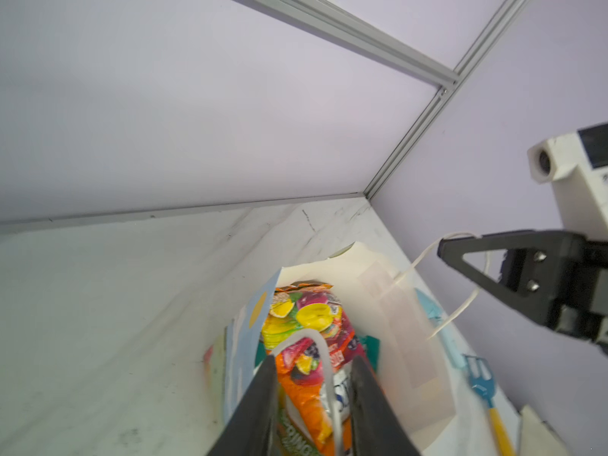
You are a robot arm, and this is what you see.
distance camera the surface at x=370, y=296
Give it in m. About 0.328 metres.
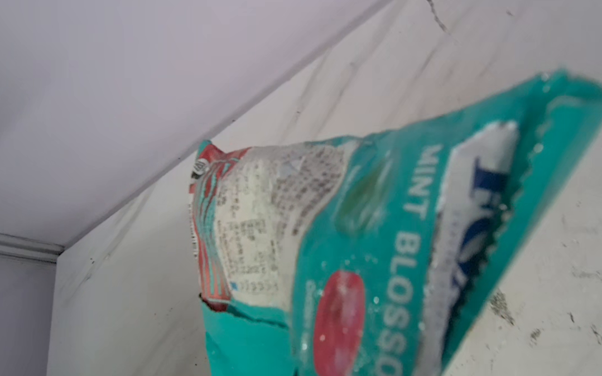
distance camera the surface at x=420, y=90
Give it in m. About 0.426 metres.
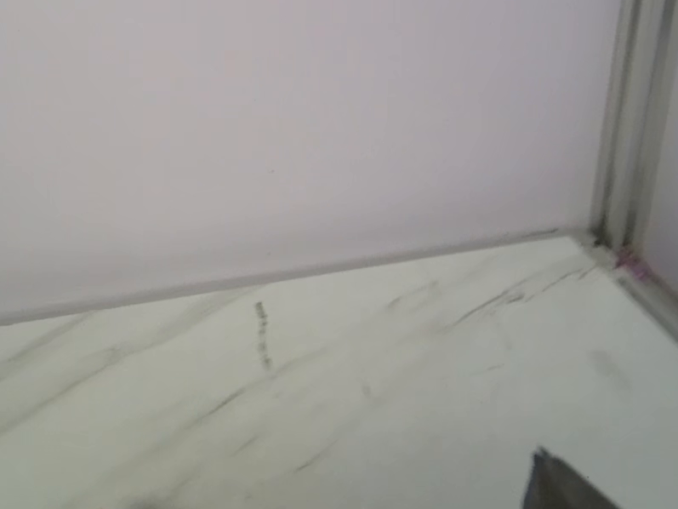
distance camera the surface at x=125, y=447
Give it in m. About 0.364 metres.
